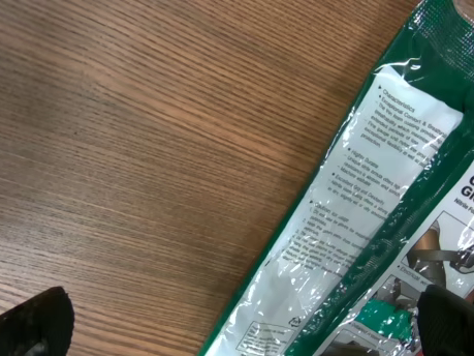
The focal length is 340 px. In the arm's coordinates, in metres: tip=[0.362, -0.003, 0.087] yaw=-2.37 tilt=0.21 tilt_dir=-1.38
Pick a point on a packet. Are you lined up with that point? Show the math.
Packet: pixel (449, 158)
Where the gripper would land: (225, 199)
Offset right in the picture ≈ 0.120 m
Offset up in the picture ≈ 0.026 m
Picture right, in the arm's axes = (cos(yaw), sin(yaw)) = (cos(-2.37), sin(-2.37)) = (-0.717, -0.697)
Picture up, in the arm's axes = (-sin(yaw), cos(yaw)) = (0.697, -0.717)
Move = offset right * picture right + offset up * picture up = 0.120 * (-0.717, -0.697) + 0.026 * (0.697, -0.717) = (-0.068, -0.102) m
Goal = tip + move = (0.362, -0.003) + (-0.068, -0.102) = (0.294, -0.105) m
Distance to move = sqrt((-0.068)^2 + (-0.102)^2) = 0.123 m
Lined up (within 0.02 m)? 0.123 >= 0.02, so no
